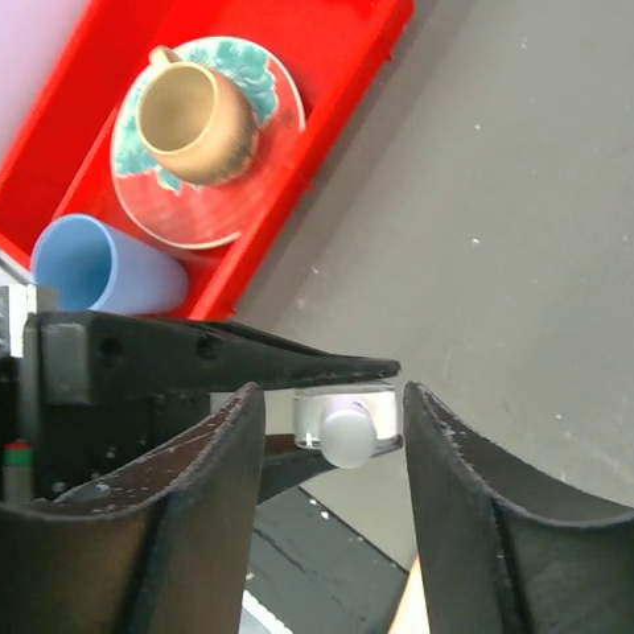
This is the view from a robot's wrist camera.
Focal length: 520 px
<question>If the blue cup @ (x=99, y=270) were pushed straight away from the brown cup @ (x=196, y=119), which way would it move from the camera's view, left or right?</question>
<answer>left</answer>
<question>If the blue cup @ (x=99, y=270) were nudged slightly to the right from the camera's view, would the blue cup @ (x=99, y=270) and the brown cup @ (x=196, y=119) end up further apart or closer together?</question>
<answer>closer together</answer>
